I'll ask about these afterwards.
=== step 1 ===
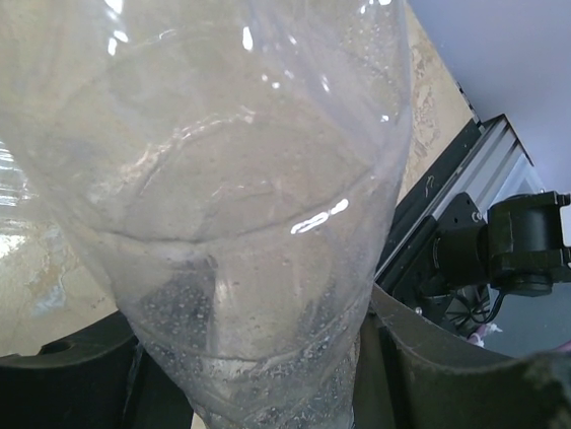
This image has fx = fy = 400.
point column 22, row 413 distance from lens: 5.1cm
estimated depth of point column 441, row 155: 51.4cm
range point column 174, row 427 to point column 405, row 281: 34.6cm
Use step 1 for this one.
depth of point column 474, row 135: 57.2cm
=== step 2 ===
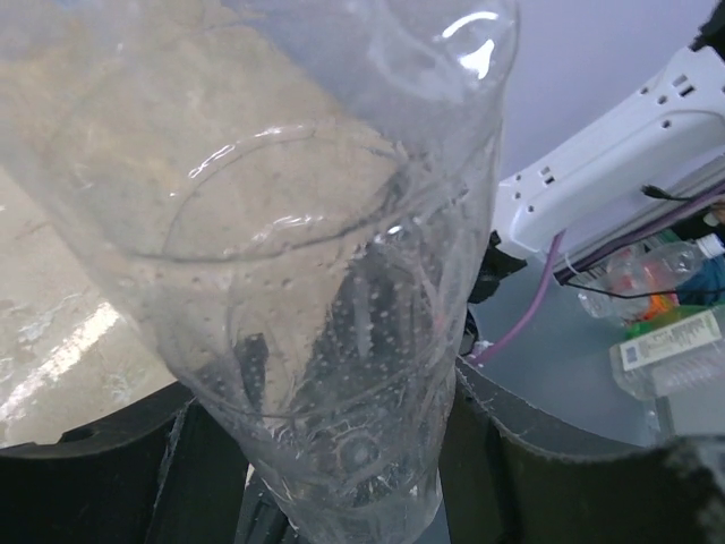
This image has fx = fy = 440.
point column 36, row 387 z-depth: 28.1cm
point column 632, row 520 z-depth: 4.1cm
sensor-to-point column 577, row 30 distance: 52.7cm
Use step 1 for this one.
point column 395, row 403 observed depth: 7.3cm
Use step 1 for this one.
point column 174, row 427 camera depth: 10.4cm
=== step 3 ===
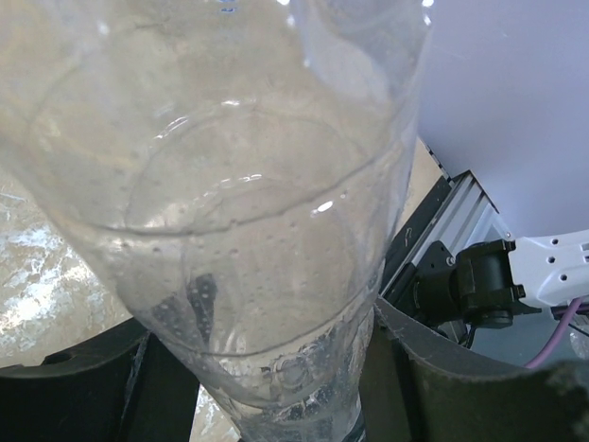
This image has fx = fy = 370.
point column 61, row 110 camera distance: 21.7cm
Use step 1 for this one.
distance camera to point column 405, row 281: 41.4cm
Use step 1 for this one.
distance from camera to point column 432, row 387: 5.4cm
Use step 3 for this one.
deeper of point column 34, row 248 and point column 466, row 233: Point column 466, row 233
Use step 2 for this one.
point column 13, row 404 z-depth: 27.0cm
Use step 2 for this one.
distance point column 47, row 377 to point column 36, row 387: 0.8cm
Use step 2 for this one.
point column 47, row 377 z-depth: 28.6cm
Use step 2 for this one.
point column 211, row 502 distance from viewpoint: 9.3cm
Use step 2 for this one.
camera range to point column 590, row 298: 76.0cm
